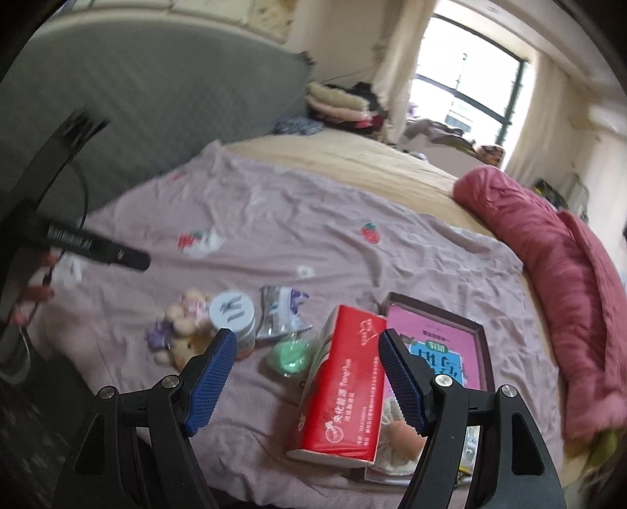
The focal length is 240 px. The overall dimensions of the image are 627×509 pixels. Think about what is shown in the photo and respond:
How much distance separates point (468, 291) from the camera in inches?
18.85

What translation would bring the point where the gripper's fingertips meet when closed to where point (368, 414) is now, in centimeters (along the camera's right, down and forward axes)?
(5.4, 10.0, 6.2)

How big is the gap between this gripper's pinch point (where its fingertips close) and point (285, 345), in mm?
165

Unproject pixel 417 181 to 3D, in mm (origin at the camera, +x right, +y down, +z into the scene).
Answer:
(543, -437, 1080)

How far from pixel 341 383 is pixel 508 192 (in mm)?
1146

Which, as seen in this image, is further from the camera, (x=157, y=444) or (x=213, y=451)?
(x=213, y=451)

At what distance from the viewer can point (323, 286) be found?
1.401 feet

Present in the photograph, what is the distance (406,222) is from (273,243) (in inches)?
15.93

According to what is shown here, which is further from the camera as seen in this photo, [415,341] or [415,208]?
[415,208]

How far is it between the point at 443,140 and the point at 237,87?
8.107 feet

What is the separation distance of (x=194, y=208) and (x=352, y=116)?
1627 mm

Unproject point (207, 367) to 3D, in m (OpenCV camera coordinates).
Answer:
(-0.042, 0.041, 0.087)

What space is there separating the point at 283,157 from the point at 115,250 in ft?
2.883

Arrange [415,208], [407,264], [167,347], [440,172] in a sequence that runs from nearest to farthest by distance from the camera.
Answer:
1. [167,347]
2. [407,264]
3. [415,208]
4. [440,172]

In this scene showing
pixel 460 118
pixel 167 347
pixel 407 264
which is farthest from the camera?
pixel 460 118

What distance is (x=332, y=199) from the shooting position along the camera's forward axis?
0.662 meters

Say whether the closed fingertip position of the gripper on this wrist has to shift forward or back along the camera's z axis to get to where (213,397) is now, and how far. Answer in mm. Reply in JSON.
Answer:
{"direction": "back", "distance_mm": 42}

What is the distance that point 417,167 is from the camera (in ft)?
4.345

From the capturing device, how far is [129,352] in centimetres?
24.8

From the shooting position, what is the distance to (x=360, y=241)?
1.723 feet

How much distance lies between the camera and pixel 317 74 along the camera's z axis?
198.9cm

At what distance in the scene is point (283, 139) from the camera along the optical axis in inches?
45.14

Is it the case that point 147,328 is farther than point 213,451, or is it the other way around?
point 147,328

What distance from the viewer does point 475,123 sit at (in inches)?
95.63

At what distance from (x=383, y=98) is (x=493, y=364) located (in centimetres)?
271.2

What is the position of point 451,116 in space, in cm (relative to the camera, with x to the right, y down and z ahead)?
(203.2, -216.9, 250.7)

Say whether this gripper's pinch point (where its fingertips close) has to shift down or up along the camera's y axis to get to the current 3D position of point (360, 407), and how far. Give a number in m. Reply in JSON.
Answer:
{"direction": "down", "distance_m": 0.093}
